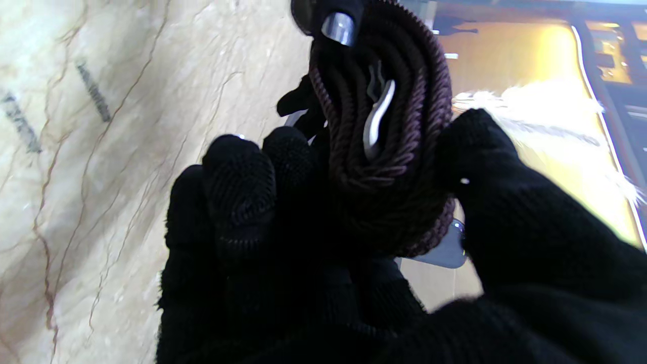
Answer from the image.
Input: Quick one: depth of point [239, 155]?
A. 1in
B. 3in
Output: B.
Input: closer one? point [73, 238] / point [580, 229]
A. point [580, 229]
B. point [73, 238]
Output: A.
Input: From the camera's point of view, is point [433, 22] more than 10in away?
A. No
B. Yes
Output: B.
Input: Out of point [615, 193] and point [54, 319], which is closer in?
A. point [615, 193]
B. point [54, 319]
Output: B.
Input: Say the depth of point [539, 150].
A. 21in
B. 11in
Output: A.
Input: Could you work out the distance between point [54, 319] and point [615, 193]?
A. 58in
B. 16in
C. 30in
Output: C.
